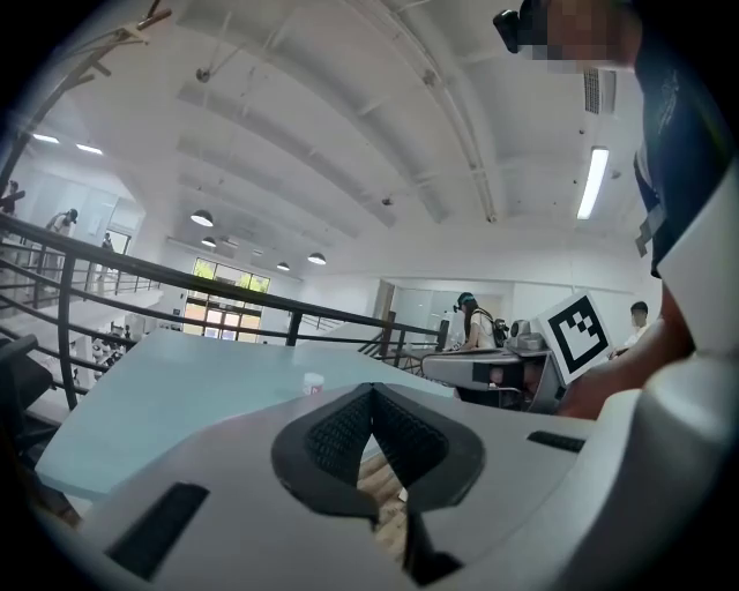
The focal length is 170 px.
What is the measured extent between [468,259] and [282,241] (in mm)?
6130

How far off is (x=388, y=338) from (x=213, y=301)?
6.477m

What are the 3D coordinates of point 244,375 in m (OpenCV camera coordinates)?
(-0.414, 0.261, 0.475)

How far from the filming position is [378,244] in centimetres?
504.1

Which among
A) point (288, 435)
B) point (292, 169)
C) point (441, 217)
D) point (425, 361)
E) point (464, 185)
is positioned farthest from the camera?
point (441, 217)

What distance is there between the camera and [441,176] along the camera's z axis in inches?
107.95

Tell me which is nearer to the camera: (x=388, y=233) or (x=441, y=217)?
(x=441, y=217)

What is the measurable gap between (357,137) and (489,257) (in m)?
3.520

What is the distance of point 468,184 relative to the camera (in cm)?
268.5

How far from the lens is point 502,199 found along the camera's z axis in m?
2.593

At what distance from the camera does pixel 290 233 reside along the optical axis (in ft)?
18.000

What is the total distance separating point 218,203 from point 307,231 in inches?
115.57

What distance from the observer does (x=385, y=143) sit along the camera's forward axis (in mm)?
2330

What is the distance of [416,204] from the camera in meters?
3.716

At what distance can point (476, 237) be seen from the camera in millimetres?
3519

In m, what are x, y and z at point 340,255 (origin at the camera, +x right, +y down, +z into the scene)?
(-1.011, -1.414, 5.831)

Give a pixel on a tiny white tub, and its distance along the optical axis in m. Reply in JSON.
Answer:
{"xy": [313, 383], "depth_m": 0.425}

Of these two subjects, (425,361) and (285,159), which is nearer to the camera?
(425,361)
